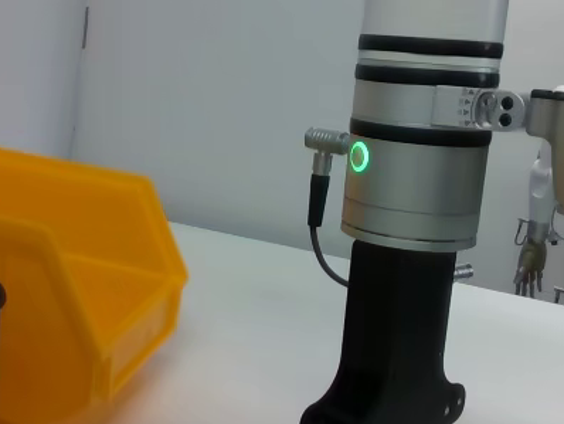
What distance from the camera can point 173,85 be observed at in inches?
35.58

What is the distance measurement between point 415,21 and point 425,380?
14.1 cm

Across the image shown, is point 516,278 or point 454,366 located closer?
point 454,366

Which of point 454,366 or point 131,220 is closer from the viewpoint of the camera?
point 131,220

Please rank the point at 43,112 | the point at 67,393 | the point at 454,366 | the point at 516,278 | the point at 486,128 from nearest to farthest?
the point at 486,128 → the point at 67,393 → the point at 454,366 → the point at 43,112 → the point at 516,278

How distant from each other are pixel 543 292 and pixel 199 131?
5.893 ft

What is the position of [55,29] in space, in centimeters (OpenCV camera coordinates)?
(-22.6, -18.3, 85.4)

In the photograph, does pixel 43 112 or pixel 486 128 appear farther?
pixel 43 112

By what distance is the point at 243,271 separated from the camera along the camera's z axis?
2.547 feet

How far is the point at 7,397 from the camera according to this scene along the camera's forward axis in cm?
45.2

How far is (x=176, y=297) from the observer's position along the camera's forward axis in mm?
549

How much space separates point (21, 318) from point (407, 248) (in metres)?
0.21

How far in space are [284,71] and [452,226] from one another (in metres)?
0.57

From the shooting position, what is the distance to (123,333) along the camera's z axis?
460 mm

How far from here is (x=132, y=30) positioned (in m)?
0.90

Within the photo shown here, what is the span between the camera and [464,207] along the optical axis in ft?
1.07

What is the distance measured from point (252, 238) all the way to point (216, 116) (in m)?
0.14

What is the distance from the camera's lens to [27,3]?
788mm

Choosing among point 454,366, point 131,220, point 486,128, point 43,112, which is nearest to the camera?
point 486,128

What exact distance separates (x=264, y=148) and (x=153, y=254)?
36.2 cm

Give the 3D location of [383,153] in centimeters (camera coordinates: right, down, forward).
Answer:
(3.8, -2.2, 32.2)

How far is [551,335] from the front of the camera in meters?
0.74

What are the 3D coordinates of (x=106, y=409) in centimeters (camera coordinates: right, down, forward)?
(-10.1, 11.4, 49.9)
